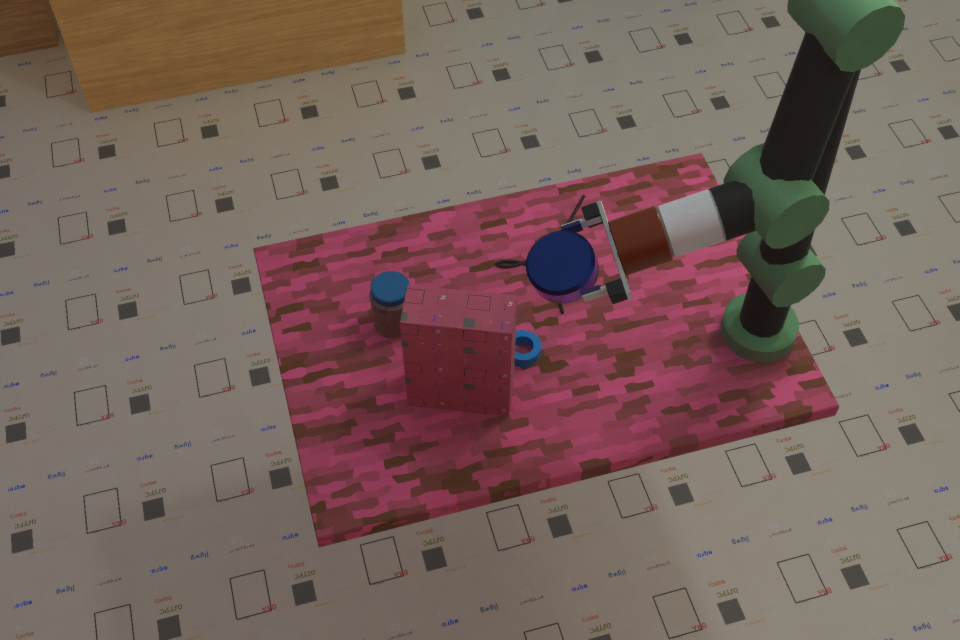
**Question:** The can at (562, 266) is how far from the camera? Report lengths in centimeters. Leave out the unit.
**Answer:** 139

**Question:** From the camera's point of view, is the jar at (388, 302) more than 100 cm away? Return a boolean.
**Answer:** True

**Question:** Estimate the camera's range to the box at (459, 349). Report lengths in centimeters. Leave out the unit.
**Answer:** 156

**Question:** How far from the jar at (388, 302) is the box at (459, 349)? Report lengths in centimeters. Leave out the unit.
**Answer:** 18

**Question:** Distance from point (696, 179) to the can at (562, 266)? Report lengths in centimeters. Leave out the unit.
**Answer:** 65

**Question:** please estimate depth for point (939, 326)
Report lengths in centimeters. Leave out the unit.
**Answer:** 274

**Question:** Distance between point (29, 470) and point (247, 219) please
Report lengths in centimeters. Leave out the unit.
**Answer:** 81

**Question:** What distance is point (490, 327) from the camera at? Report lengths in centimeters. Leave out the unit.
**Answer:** 153

